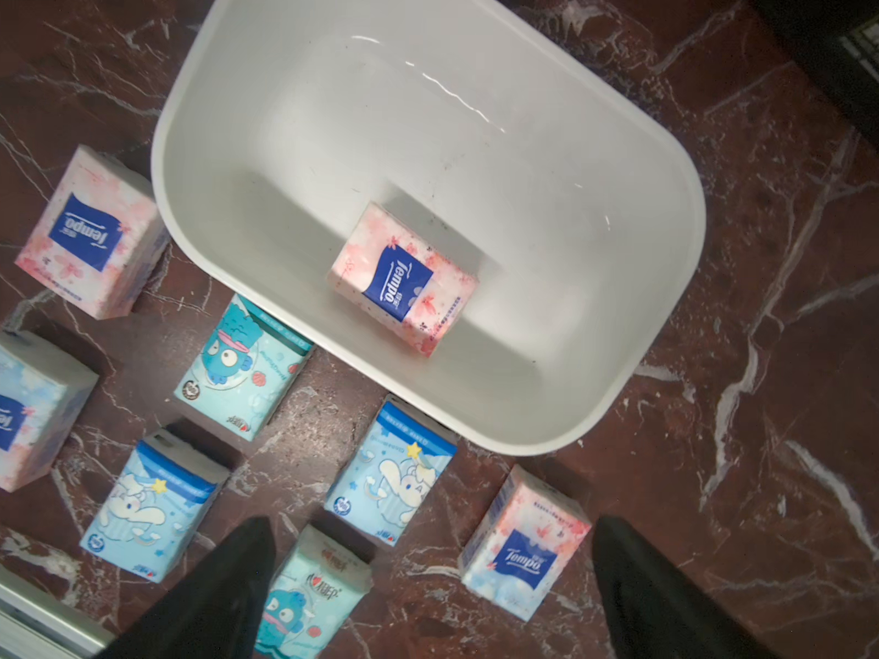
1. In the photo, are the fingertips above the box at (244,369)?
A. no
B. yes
A.
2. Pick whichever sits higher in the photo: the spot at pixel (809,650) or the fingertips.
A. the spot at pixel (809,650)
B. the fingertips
B.
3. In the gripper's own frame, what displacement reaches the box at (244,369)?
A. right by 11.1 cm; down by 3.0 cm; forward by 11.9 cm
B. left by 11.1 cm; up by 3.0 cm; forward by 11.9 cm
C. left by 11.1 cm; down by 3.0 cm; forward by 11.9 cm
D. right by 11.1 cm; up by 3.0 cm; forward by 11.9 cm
C.
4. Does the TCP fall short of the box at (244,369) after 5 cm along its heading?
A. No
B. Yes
B.
